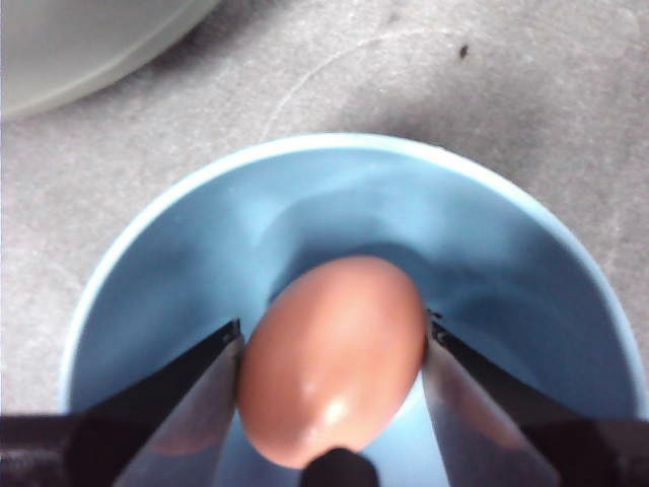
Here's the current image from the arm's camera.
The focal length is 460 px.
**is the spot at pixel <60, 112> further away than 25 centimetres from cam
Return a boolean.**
False

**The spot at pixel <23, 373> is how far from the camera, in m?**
Approx. 0.162 metres.

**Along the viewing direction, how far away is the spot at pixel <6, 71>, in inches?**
Approx. 4.0 inches.

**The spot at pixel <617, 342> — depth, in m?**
Approx. 0.088 metres.

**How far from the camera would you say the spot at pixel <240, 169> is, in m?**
Approx. 0.094 metres.

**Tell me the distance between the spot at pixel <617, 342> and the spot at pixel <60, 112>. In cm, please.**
Approx. 17.4 centimetres.

